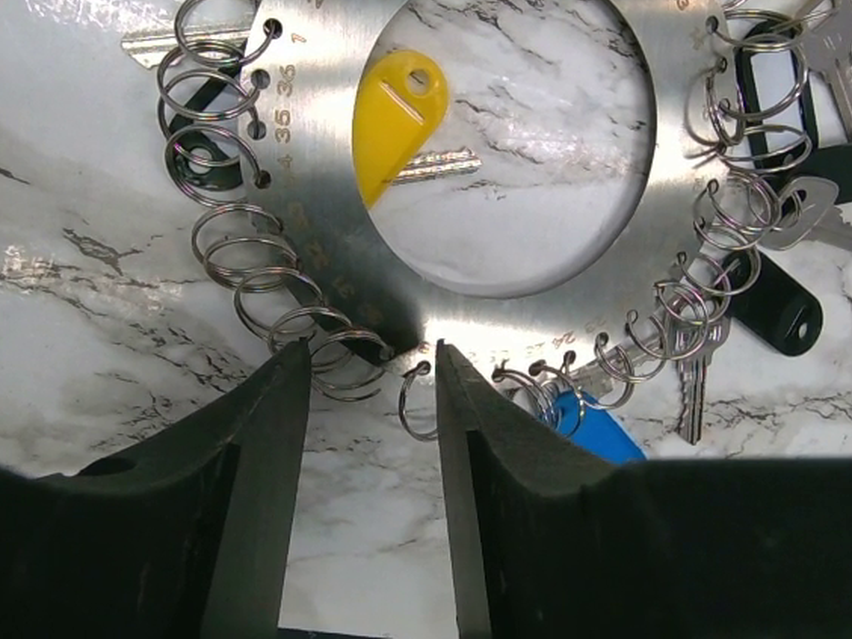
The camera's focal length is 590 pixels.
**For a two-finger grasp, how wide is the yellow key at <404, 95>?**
0.020 m

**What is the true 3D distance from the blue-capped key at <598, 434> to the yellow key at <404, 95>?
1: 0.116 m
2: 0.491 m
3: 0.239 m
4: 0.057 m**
1

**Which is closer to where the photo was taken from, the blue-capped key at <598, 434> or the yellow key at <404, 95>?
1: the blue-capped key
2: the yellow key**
2

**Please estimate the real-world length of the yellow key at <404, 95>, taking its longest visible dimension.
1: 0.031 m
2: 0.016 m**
1

